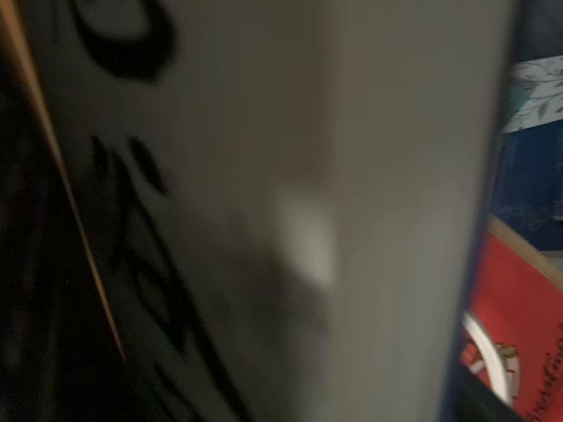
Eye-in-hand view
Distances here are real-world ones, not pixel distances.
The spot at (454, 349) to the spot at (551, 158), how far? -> roughly 55.4 cm
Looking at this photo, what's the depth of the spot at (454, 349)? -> Roughly 6.1 cm.
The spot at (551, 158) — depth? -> It's about 50.1 cm away.
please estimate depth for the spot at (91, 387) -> Close to 8.9 cm.
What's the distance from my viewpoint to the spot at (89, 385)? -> 8.8 cm from the camera.
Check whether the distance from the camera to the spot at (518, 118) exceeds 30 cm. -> Yes
